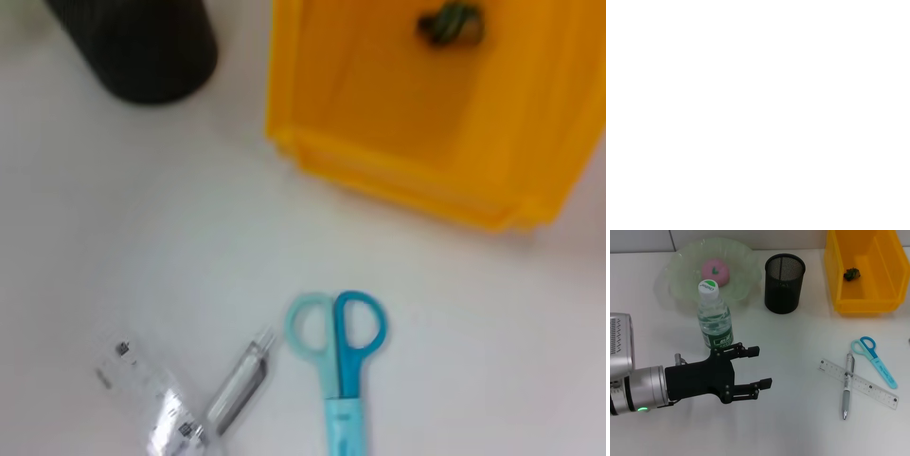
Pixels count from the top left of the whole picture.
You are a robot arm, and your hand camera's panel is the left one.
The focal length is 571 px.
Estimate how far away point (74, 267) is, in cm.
32.3
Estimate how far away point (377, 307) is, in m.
0.306
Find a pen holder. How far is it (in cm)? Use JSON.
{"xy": [137, 43], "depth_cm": 30.2}
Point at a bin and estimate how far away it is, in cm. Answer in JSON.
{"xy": [379, 162], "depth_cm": 26.9}
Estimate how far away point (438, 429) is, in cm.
28.5
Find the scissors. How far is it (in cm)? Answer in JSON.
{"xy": [340, 352], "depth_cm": 29.4}
